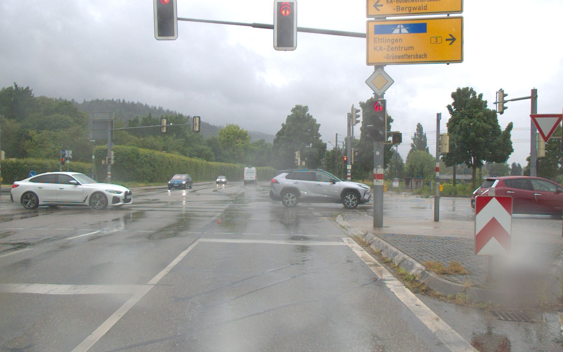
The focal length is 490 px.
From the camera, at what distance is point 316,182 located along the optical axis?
866 inches

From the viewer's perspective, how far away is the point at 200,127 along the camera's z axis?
43.1 meters

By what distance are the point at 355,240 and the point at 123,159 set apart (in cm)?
4722

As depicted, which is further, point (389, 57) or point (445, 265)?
point (389, 57)

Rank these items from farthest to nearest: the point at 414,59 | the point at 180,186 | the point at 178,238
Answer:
the point at 180,186 > the point at 414,59 > the point at 178,238

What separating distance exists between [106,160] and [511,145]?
41.0 meters

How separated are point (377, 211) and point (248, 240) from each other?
486 centimetres

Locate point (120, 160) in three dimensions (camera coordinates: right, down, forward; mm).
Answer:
(-17686, -1644, 54037)

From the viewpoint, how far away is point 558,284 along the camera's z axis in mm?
6459

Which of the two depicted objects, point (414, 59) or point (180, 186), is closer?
point (414, 59)

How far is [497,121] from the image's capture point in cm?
4561

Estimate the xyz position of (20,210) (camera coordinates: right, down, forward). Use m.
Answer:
(-10.37, 1.32, 19.62)

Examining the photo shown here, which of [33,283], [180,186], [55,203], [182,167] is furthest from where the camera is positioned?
[182,167]

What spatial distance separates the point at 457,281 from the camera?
6.54 m

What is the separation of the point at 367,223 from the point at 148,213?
8301mm

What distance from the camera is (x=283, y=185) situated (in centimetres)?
2203

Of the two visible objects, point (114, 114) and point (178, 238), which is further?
point (114, 114)

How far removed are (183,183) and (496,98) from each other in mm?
30917

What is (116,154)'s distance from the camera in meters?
54.0

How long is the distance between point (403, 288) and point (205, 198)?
78.4 feet

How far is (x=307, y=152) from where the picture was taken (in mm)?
58079

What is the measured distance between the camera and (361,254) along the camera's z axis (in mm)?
9424

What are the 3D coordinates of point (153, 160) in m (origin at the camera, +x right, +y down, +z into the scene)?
(-15.44, -1.82, 59.59)
